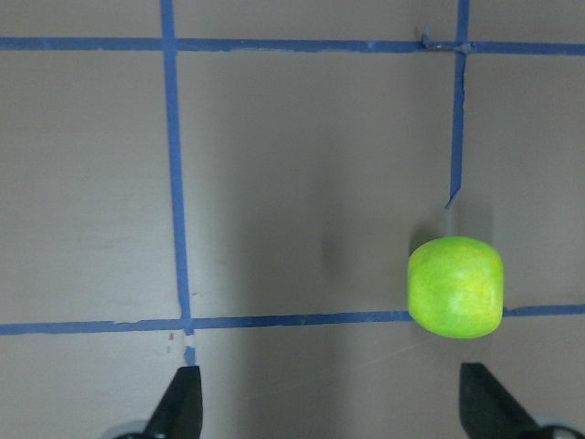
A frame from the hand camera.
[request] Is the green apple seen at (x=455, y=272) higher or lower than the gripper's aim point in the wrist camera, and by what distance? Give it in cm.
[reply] 0.1 centimetres up.
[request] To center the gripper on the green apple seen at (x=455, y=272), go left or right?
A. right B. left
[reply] A
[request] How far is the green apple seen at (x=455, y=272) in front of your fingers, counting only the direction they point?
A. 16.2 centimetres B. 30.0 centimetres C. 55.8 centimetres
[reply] A
